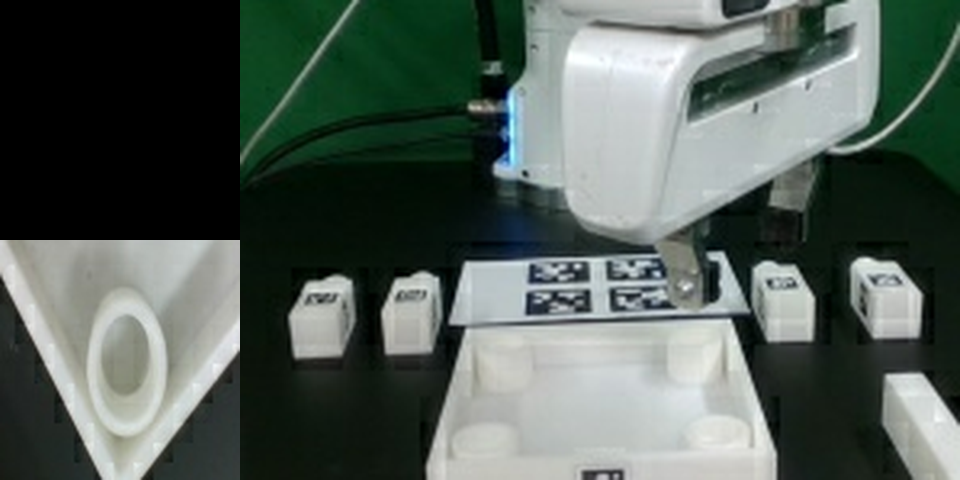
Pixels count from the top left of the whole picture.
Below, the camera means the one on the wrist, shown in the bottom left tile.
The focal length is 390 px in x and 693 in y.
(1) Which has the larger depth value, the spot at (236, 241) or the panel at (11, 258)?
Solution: the spot at (236, 241)
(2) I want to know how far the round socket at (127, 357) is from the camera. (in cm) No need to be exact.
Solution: Roughly 18 cm from the viewpoint.
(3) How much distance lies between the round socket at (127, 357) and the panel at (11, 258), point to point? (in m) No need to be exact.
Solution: That's roughly 0.06 m.
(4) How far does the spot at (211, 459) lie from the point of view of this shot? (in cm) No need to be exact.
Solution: Roughly 19 cm from the viewpoint.
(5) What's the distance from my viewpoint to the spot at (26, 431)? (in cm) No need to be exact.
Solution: Somewhere near 19 cm.
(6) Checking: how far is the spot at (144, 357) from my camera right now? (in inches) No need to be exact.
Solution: The spot at (144, 357) sits about 7 in away.
